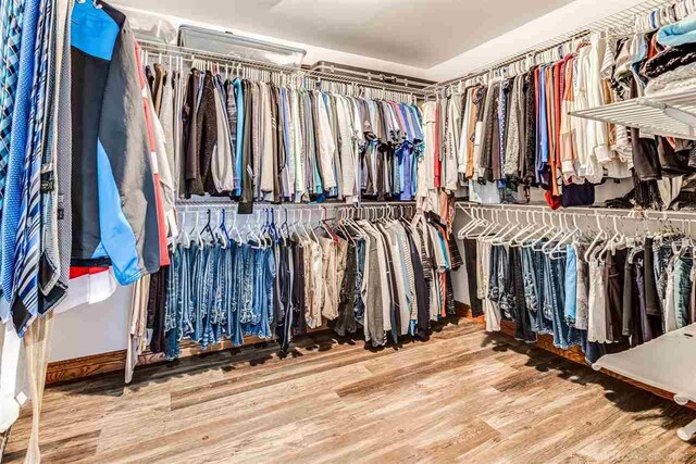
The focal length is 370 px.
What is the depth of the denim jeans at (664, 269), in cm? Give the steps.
Opposite edges: (662, 237), (662, 310)
Physical span ≈ 36.7 cm
Apparent span = 310 − 237 = 73 px
Depth = focal length × physical span ÷ apparent span = 370 × 36.7 ÷ 73 = 186.0 cm
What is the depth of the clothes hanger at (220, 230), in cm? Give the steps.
Opposite edges: (219, 210), (224, 247)
Physical span ≈ 26.7 cm
Apparent span = √((224 − 219)² + (247 − 210)²) = 37 px
Depth = focal length × physical span ÷ apparent span = 370 × 26.7 ÷ 37 = 267.0 cm
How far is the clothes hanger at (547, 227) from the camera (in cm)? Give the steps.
Opposite edges: (553, 210), (532, 247)
Physical span ≈ 29.0 cm
Apparent span = √((553 − 532)² + (247 − 210)²) = 43 px
Depth = focal length × physical span ÷ apparent span = 370 × 29.0 ÷ 43 = 249.5 cm
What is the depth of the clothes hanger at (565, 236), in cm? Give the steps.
Opposite edges: (548, 254), (577, 226)
Physical span ≈ 24.9 cm
Apparent span = √((577 − 548)² + (254 − 226)²) = 40 px
Depth = focal length × physical span ÷ apparent span = 370 × 24.9 ÷ 40 = 230.3 cm
